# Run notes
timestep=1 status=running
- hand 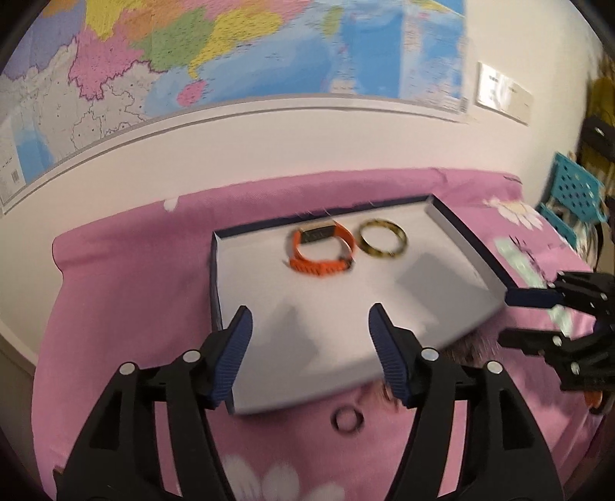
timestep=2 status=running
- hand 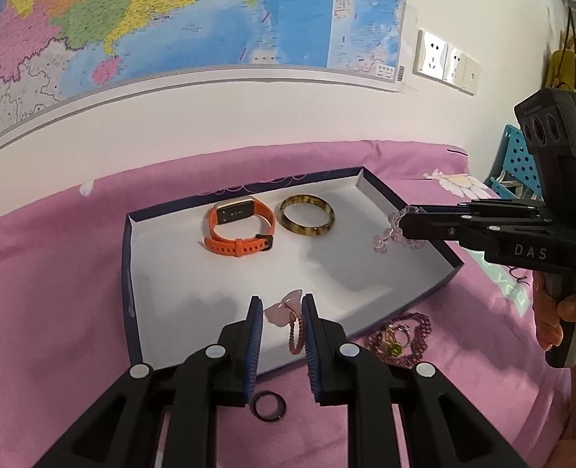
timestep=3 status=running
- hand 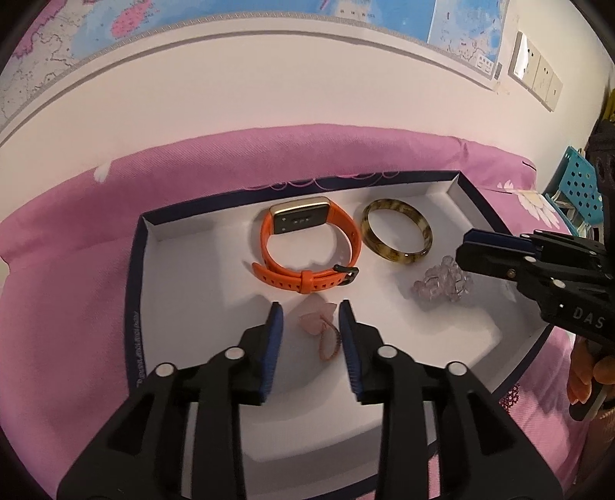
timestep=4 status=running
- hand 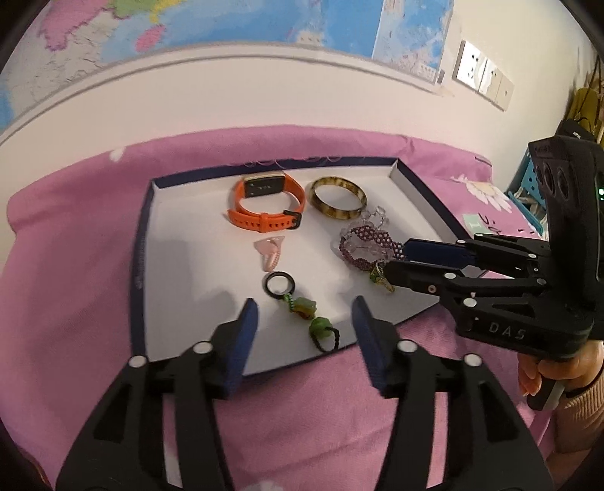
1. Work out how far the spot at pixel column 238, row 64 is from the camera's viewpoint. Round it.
20 centimetres
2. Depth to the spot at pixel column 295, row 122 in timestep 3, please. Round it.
21 centimetres
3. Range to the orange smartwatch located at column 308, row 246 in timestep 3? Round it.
16 centimetres
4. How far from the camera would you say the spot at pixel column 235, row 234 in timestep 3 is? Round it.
16 centimetres
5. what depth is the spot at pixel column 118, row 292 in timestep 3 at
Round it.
13 centimetres
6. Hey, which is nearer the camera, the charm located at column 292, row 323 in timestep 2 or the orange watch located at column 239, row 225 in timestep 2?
the charm
